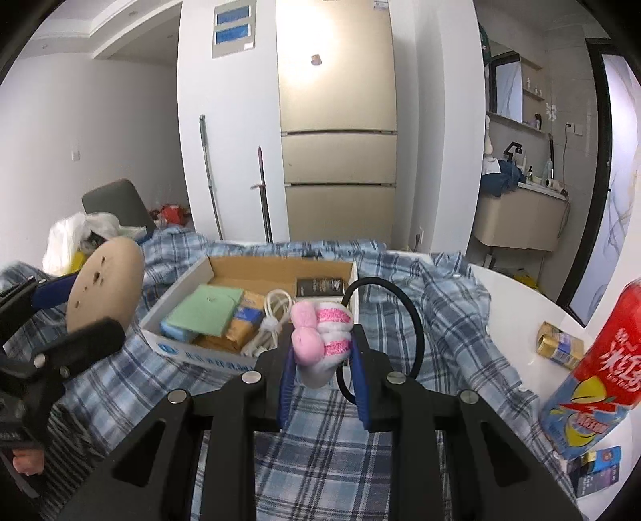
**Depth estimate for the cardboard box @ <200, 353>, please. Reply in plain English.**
Looks like 0.215 m.

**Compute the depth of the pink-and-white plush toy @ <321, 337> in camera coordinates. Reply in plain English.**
The pink-and-white plush toy @ <321, 337> sits about 0.099 m away.

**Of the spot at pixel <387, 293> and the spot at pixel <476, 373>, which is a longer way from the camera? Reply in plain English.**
The spot at pixel <387, 293> lies farther out.

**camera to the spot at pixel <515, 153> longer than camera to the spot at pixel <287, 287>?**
Yep.

